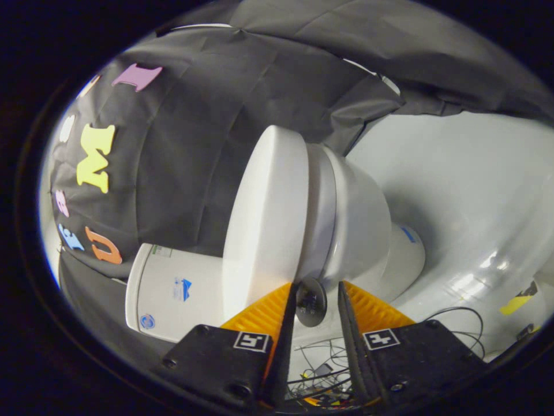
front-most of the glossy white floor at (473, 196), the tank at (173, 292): glossy white floor
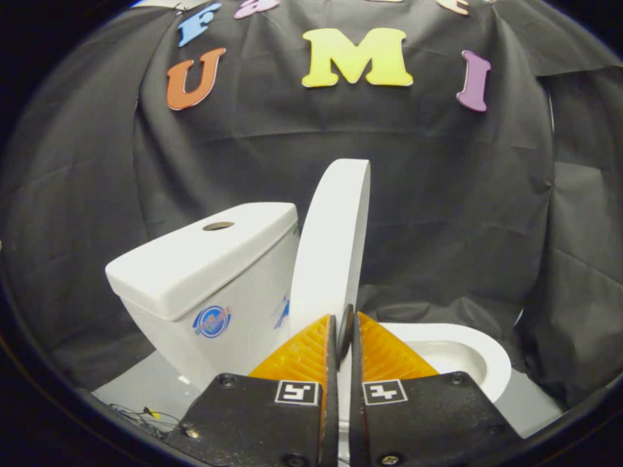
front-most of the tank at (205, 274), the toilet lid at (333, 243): toilet lid
